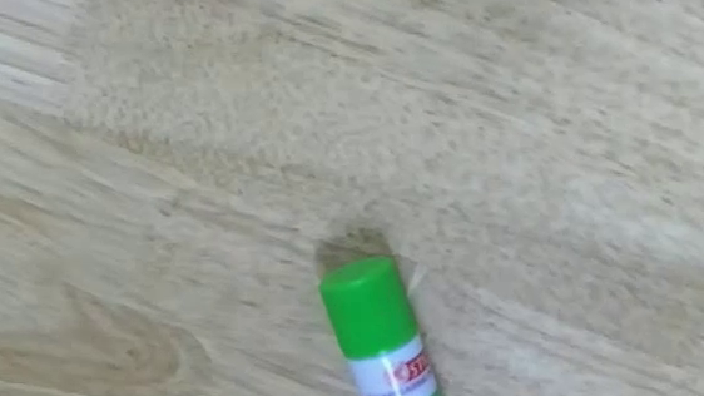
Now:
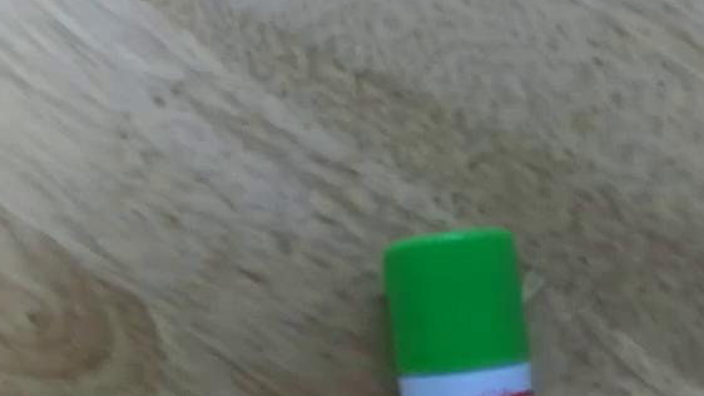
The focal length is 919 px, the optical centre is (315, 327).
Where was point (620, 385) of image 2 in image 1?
[487, 320]
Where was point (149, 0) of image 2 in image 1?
[143, 153]
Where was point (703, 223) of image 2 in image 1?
[523, 211]
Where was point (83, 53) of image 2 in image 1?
[113, 195]
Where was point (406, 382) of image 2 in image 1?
[347, 360]
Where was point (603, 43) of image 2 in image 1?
[436, 110]
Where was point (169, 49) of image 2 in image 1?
[163, 180]
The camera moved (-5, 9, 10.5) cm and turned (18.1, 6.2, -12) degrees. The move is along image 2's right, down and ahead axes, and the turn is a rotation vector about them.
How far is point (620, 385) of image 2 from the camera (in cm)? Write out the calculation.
Match in image 1: (487, 320)
Lens distortion: small
Corrected for the turn = (487, 320) rotated by (-18.1, -6.2, 12) degrees = (358, 643)
Parallax in x = 358 - 620 = -262 px
Pixels from centre = 358 - 315 = 43 px
Depth = (focal length × move right - pixels from centre × move ahead) / parallax = (919 × (-5) - 43 × 10.5) / (-262) = (-4595 - 451.5) / (-262) = -5046.5 / (-262) = 19.3 cm
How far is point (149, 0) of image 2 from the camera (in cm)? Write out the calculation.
Match in image 1: (143, 153)
Lens distortion: small
Corrected for the turn = (143, 153) rotated by (-18.1, -6.2, 12) degrees = (51, 401)
Parallax in y = 401 - 0 = 401 px
Pixels from centre = 401 - 327 = 74 px
Depth = (focal length × move down - pixels from centre × move ahead) / parallax = (919 × 9 - 74 × 10.5) / 401 = (8271 - 777) / 401 = 7494 / 401 = 18.7 cm
